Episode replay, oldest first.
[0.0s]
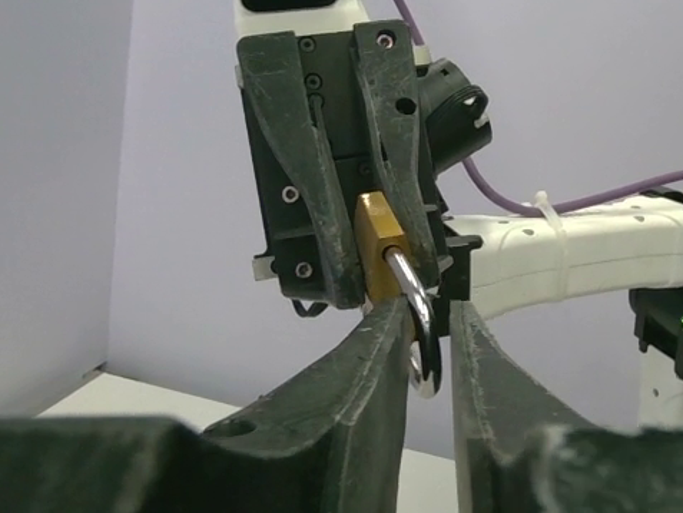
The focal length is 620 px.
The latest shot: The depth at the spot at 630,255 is 387 mm.
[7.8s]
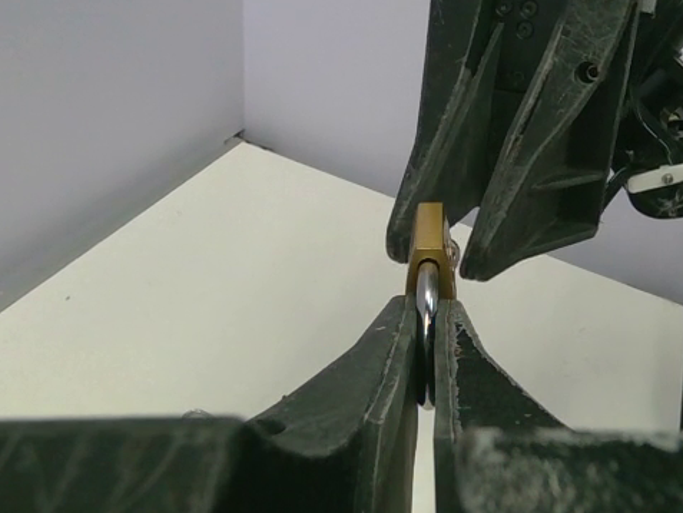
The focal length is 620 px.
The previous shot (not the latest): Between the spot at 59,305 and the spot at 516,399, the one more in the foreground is the spot at 516,399.
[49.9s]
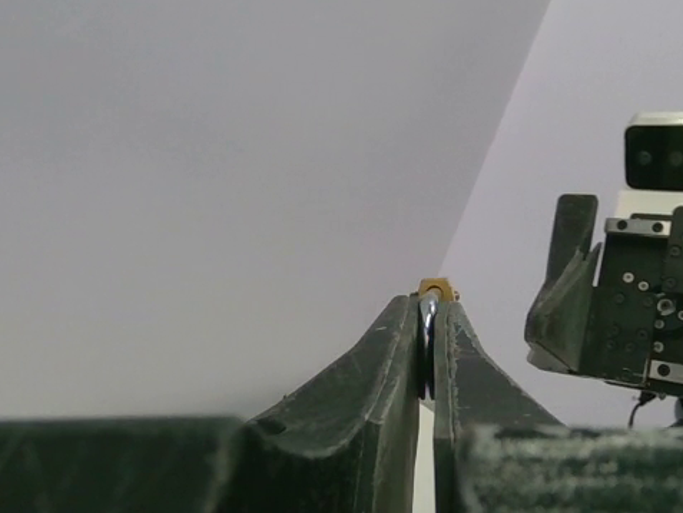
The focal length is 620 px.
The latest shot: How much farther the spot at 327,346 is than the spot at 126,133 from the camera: 354 mm.
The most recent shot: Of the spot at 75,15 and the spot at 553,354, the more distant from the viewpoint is the spot at 75,15.
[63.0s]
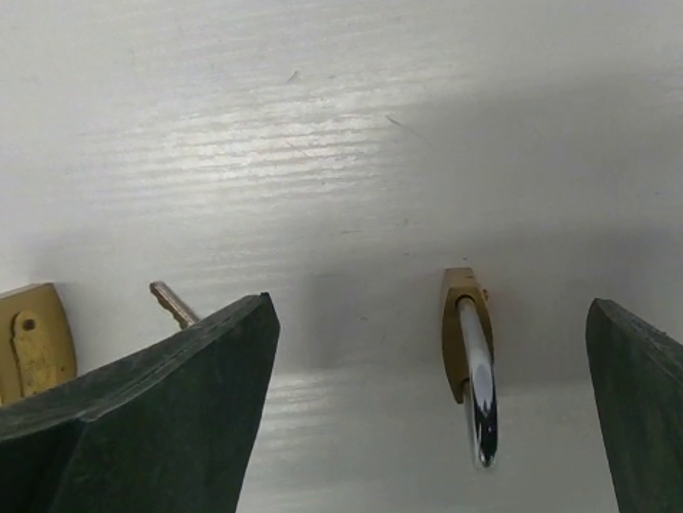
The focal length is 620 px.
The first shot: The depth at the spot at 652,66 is 740 mm.
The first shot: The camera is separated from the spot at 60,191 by 862 mm.
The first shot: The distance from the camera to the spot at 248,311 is 956 mm.
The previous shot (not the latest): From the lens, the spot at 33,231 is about 559 mm away.
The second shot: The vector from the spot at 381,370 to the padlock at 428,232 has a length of 67 mm.
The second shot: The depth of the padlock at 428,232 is 158 mm.
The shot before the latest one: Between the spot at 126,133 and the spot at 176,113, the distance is 48 mm.
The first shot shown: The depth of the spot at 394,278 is 175 mm.
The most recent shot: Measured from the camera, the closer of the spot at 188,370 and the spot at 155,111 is the spot at 188,370.
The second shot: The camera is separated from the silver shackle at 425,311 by 130 mm.
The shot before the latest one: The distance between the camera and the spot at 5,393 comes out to 614 mm.
